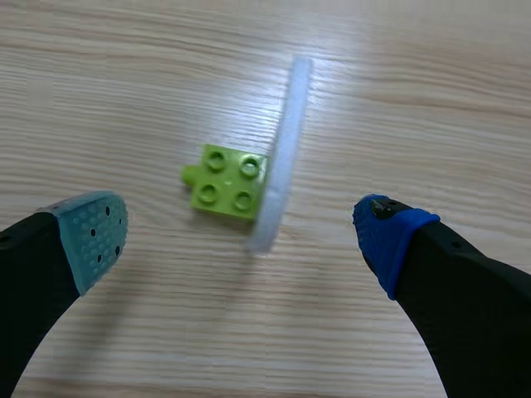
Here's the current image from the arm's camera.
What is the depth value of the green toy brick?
0.16 m.
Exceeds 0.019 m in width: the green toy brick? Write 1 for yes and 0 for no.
1
